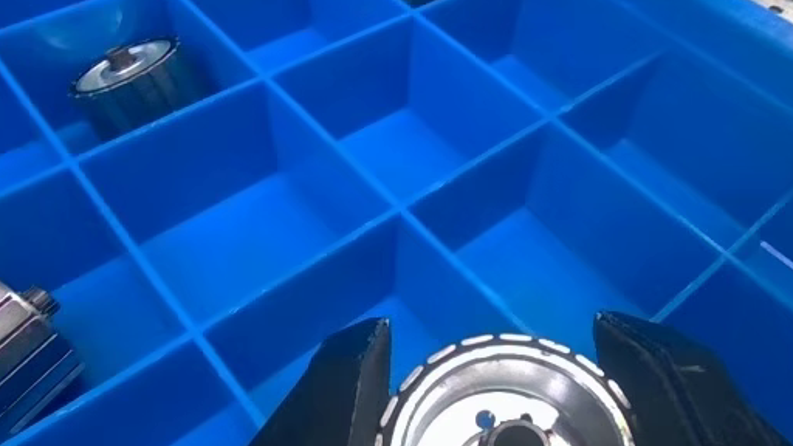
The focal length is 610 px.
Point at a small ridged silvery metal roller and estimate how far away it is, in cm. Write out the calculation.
Location: (141, 82)
Opposite edges: (82, 107), (188, 59)
Size in pixels = √((188 − 82)² + (107 − 59)²) = 116 px
Real size ≈ 3.3 cm
Depth = focal length × real size / size in pixels = 610 × 3.3 / 116 = 17.4 cm
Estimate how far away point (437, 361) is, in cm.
9.7
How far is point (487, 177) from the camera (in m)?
0.160
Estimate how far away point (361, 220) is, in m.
0.157
